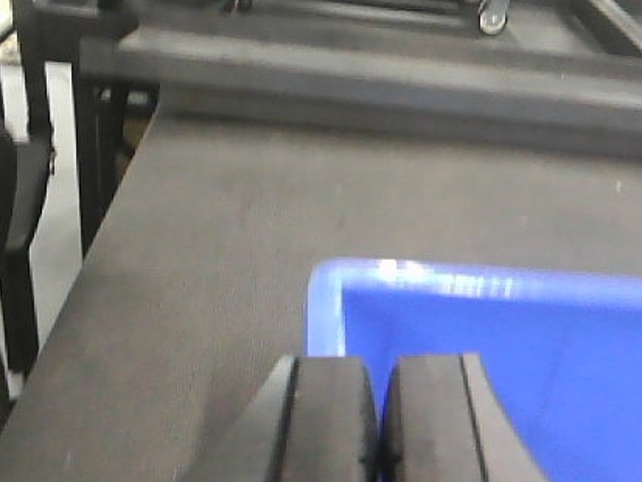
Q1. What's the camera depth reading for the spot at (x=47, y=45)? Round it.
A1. It's 132 centimetres away.

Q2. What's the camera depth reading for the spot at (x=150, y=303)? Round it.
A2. It's 66 centimetres away.

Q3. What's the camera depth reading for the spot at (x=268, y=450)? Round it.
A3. It's 9 centimetres away.

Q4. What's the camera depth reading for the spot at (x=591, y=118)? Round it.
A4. It's 92 centimetres away.

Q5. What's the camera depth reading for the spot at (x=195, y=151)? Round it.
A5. It's 88 centimetres away.

